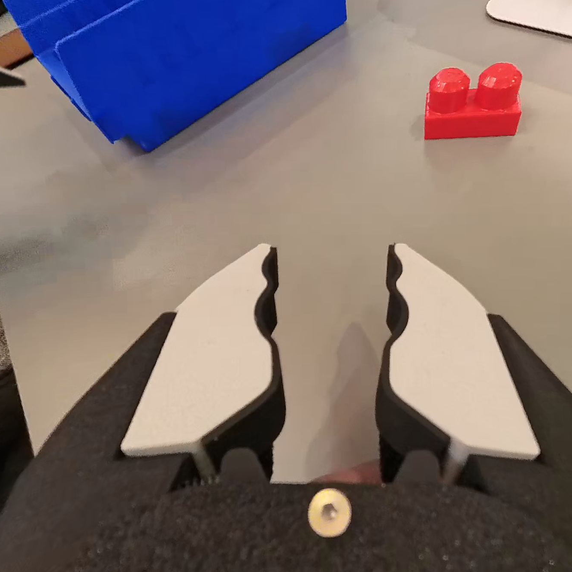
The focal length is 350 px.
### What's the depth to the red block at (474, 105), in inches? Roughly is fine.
The red block at (474, 105) sits about 9 inches away.

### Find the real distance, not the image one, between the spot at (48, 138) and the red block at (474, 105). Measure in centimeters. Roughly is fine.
Around 44 centimeters.

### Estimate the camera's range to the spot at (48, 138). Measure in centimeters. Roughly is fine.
It's 42 centimeters away.

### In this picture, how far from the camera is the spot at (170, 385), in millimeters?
About 77 millimeters.

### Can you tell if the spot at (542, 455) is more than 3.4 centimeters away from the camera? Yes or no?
Yes.

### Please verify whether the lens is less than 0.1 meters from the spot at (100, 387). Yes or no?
Yes.

